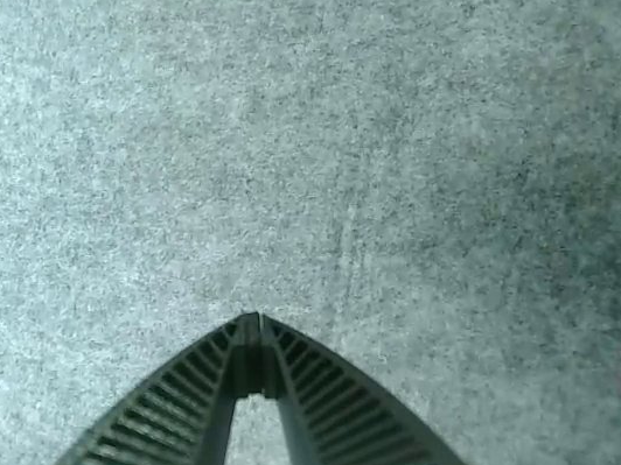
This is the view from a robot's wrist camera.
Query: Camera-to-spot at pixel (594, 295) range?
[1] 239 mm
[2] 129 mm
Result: [1] 239 mm
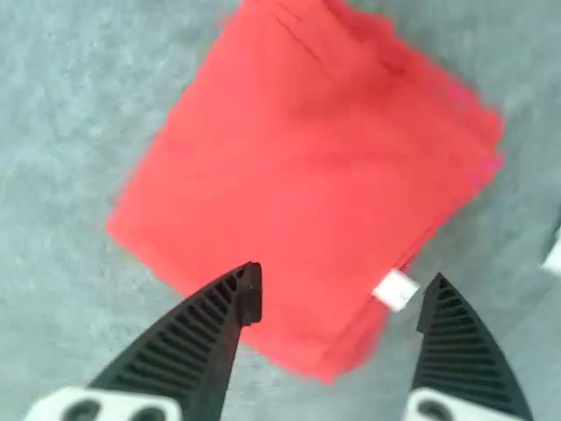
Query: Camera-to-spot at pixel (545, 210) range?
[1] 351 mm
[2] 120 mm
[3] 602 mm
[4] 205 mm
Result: [4] 205 mm
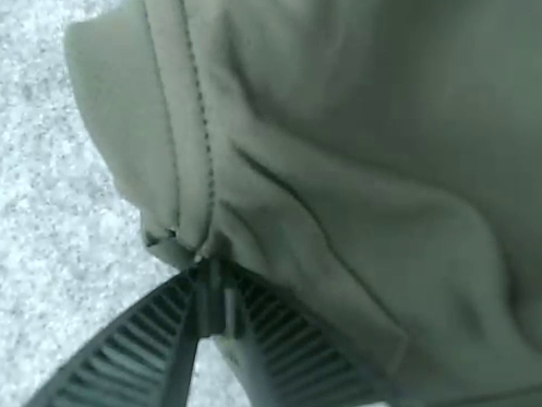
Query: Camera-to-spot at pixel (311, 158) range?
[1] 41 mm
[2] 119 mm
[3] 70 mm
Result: [2] 119 mm
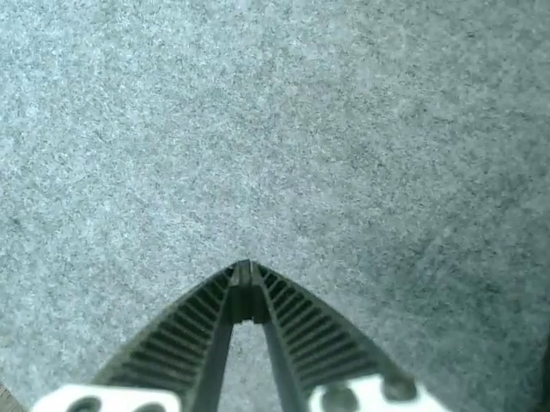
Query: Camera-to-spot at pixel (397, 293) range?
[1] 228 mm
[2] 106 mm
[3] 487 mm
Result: [1] 228 mm
